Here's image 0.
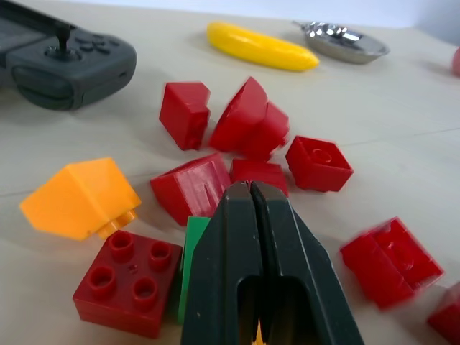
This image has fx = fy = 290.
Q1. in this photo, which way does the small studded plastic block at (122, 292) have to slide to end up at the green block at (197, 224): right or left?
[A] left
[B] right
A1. B

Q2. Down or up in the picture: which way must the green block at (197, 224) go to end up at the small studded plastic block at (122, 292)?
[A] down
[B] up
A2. A

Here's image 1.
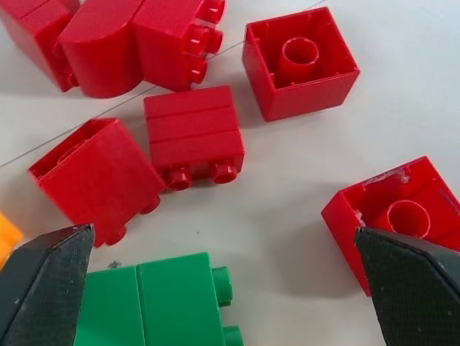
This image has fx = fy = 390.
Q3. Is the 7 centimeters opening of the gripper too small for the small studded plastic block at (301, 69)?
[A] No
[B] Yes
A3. A

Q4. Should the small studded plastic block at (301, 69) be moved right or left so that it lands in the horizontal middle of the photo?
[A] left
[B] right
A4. A

